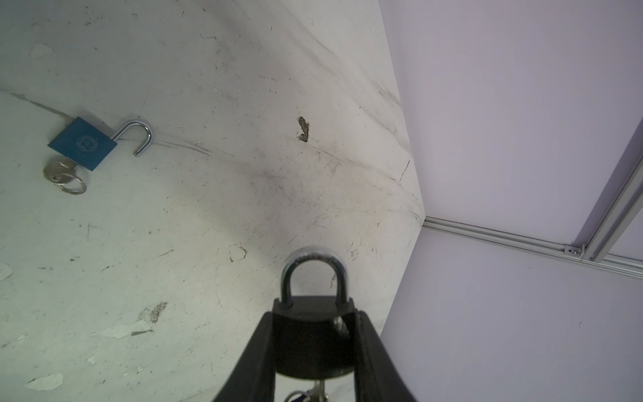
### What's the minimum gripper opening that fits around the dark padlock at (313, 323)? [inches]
~1.2 inches

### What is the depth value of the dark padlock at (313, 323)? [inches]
~3.2 inches

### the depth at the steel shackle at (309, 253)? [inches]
~3.3 inches

